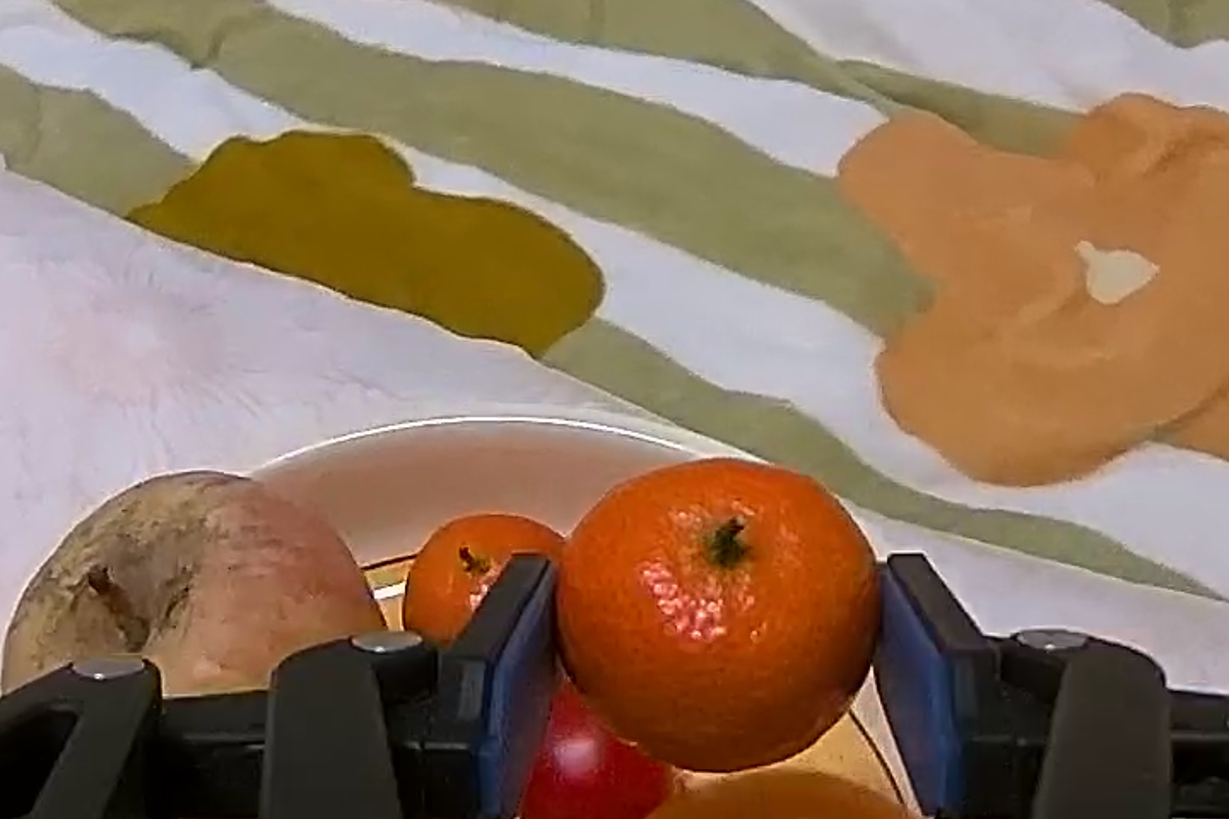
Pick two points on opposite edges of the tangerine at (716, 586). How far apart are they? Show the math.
Real size ≈ 3.6 cm
Edge pixels: (703, 459), (737, 773)
Size in pixels = √((737 - 703)² + (773 - 459)²) = 316 px
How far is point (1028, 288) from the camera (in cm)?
57.7
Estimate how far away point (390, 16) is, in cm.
74.9
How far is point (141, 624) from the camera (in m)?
0.191
